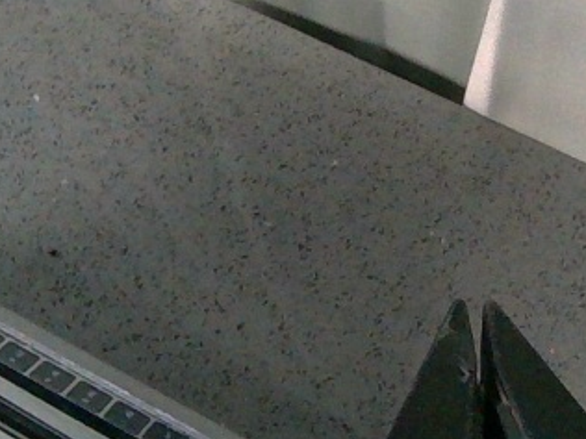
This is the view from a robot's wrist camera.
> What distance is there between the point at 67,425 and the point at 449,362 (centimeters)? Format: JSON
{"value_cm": 26.1}
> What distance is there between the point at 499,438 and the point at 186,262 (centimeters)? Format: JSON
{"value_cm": 27.0}
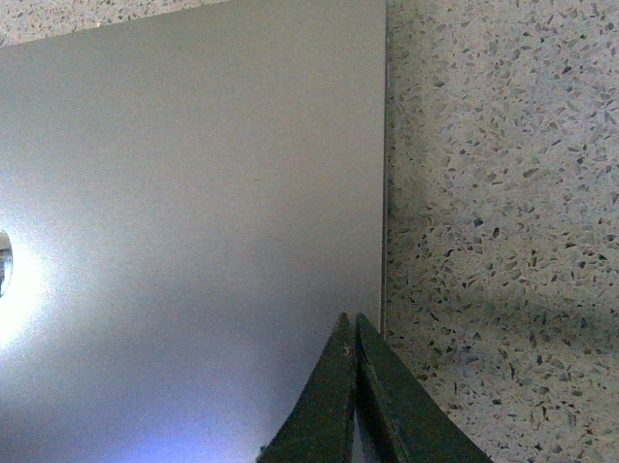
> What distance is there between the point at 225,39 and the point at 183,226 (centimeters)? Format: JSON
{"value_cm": 7.0}
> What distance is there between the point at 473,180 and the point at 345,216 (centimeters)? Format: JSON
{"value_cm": 4.3}
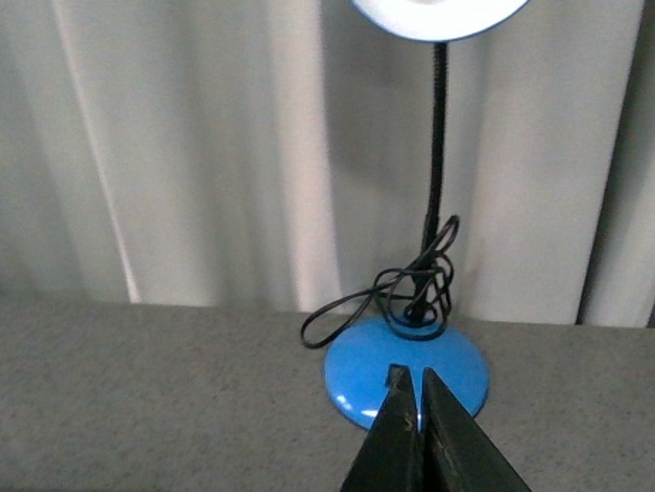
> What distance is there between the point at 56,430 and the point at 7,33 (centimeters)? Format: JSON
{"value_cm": 32.5}
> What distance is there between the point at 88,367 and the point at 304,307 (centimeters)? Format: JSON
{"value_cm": 20.0}
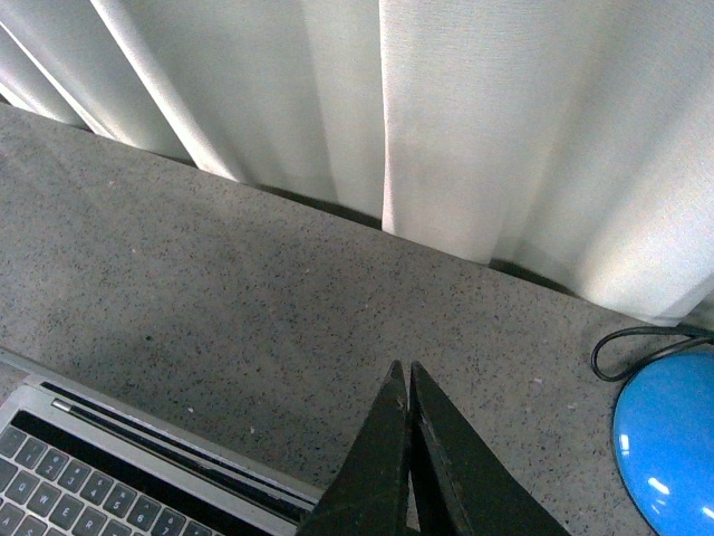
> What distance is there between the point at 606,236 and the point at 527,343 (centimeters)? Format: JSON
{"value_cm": 9.2}
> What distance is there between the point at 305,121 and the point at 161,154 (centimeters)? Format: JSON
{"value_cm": 17.1}
